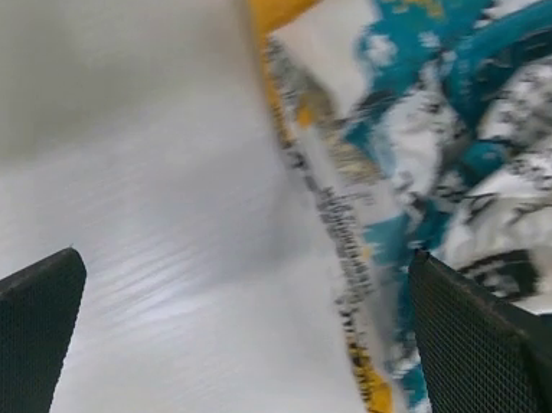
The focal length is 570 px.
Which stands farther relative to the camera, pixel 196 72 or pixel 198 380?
pixel 198 380

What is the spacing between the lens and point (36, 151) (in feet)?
0.571

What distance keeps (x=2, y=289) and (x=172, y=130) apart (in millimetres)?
92

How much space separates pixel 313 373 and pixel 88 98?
15.2 cm

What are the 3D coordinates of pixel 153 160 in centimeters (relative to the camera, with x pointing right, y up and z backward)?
(-4.1, 1.6, -19.0)

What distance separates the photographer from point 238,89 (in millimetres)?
194

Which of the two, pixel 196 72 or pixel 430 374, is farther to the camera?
pixel 196 72

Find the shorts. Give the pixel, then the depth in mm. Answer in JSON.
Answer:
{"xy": [496, 91], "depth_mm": 206}

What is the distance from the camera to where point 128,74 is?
17.8 centimetres

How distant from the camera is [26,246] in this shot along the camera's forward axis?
0.182 m

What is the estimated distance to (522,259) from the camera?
0.626 feet

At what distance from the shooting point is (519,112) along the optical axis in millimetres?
202

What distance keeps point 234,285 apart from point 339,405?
0.089 meters

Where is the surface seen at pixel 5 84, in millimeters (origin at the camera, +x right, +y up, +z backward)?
(-80, 36, -164)

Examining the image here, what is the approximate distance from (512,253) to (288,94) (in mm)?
92

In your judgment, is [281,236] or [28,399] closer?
[28,399]

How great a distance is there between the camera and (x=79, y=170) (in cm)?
18.1

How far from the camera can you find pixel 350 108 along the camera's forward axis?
0.181 meters
